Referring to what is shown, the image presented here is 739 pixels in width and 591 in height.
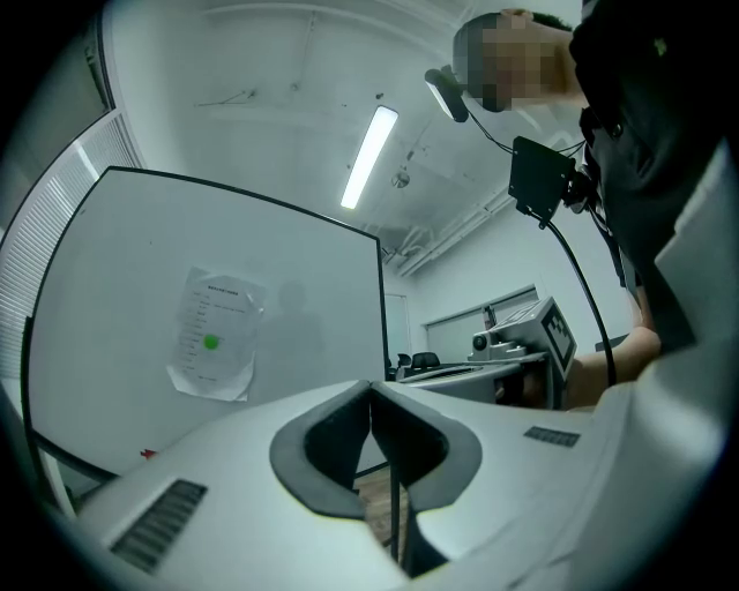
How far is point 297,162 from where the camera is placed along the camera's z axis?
188.5cm

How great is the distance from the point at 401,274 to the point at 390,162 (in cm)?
196.4

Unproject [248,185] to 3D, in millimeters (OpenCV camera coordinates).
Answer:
(-1797, -1657, 2035)

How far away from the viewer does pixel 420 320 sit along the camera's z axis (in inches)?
124.87

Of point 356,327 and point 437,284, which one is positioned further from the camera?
point 437,284

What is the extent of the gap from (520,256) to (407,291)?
199.3 cm

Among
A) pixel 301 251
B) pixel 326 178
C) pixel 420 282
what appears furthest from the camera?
pixel 420 282

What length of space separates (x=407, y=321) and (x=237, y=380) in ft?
9.748

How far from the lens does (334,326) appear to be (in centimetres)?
48.6

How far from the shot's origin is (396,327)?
298.5cm

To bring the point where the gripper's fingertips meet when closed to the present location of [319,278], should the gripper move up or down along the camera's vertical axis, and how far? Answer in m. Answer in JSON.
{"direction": "up", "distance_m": 0.105}

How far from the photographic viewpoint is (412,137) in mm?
1553

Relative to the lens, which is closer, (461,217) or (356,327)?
(356,327)

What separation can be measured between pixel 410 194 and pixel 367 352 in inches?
98.22

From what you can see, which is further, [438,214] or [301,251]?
[438,214]

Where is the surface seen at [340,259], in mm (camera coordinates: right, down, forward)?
(-98, -123, 570)

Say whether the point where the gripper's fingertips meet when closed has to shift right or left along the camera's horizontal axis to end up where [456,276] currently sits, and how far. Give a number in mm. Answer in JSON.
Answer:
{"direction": "right", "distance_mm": 1373}

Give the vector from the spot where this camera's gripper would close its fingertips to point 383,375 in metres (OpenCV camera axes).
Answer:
(0.039, 0.202, 0.416)

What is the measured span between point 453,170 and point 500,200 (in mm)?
733

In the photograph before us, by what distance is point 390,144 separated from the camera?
5.407 ft

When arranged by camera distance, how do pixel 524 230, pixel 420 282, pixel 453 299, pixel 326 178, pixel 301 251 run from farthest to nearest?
pixel 420 282, pixel 453 299, pixel 326 178, pixel 524 230, pixel 301 251

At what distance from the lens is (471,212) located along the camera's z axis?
6.325 ft

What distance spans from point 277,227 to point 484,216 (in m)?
2.378

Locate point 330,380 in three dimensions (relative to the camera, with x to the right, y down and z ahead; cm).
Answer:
(-10.2, 22.5, 43.1)

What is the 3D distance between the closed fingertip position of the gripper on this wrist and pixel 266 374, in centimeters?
36.4

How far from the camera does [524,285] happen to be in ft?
5.443

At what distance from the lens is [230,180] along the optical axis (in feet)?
6.144
